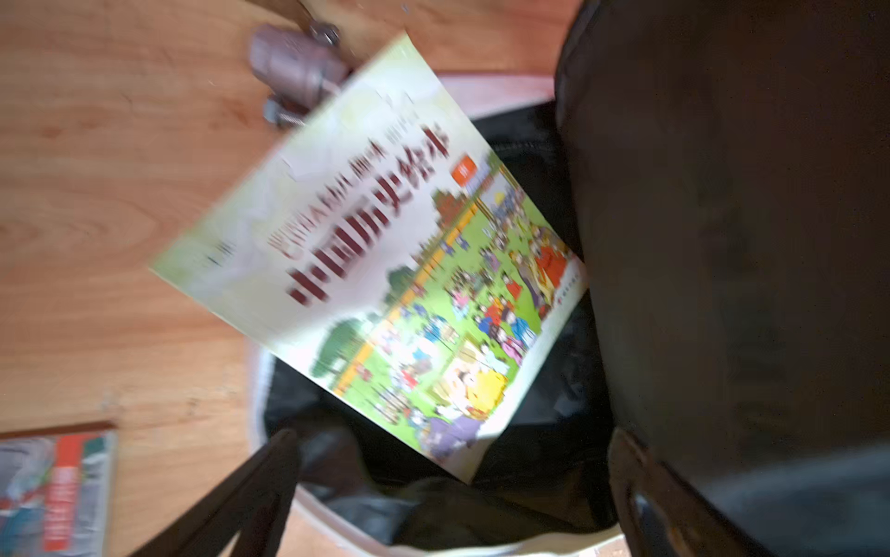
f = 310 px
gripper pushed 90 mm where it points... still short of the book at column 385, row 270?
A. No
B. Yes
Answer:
B. Yes
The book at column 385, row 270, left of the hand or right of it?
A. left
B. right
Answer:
A. left
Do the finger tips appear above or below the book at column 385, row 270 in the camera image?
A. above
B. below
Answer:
B. below
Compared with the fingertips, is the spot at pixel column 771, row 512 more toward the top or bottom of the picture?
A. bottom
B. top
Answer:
A. bottom
